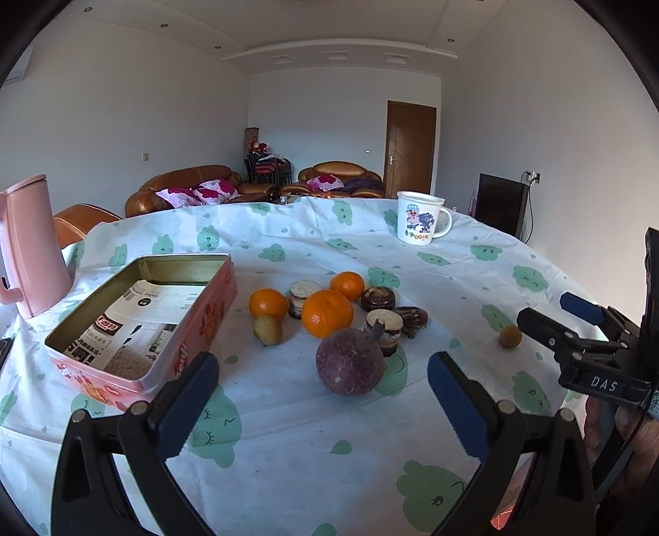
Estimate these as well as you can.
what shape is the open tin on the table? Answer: rectangular with rounded corners
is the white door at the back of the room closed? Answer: the door back there is brown, not white, and it looks closed.
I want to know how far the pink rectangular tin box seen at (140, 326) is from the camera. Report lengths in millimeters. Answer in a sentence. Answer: The pink rectangular tin box seen at (140, 326) sits 220 mm from the camera.
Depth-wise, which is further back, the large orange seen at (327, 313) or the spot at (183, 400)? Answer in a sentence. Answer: Looking at the large orange seen at (327, 313) and the spot at (183, 400), the one further back is the large orange seen at (327, 313).
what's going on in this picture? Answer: gripper arms reach over a table with a patterned cloth holding fruit, an open tin, a mug and a pitcher, with brown sofas in the room behind.
